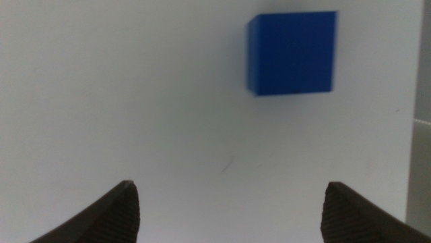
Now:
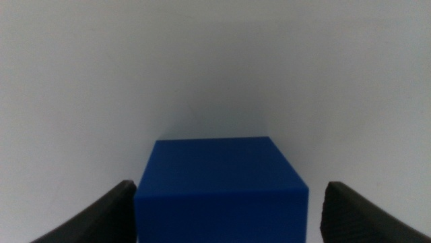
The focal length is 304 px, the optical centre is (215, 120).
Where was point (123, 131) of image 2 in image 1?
[223, 26]
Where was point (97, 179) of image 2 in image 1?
[207, 58]
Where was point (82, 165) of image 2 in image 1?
[198, 49]
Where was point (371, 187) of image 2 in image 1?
[374, 59]
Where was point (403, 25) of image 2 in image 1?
out of view
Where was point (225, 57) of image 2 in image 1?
out of view
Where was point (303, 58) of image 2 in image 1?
out of view
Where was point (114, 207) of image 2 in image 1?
on the gripper
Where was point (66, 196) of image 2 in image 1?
[187, 70]
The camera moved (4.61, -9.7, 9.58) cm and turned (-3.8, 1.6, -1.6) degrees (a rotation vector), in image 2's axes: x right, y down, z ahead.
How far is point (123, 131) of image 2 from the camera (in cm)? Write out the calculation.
Same point in image 1: (223, 26)
Lens distortion: small
Corrected for the turn = (223, 26) rotated by (3.8, -1.6, 1.6) degrees = (218, 4)
Shift in y = 4 − 131 = -127 px
Pixels from centre = 4 − 120 = -116 px
Depth = (focal length × move down − pixels from centre × move ahead) / shift = (304 × (-9.7) − (-116) × 9.58) / (-127) = (-2948.8 − (-1111.28)) / (-127) = -1837.52 / (-127) = 14.5 cm
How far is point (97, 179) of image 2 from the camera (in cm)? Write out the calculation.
Same point in image 1: (207, 58)
Lens distortion: small
Corrected for the turn = (207, 58) rotated by (3.8, -1.6, 1.6) degrees = (200, 36)
Shift in y = 36 − 179 = -143 px
Pixels from centre = 36 − 120 = -84 px
Depth = (focal length × move down − pixels from centre × move ahead) / shift = (304 × (-9.7) − (-84) × 9.58) / (-143) = (-2948.8 − (-804.72)) / (-143) = -2144.08 / (-143) = 15.0 cm
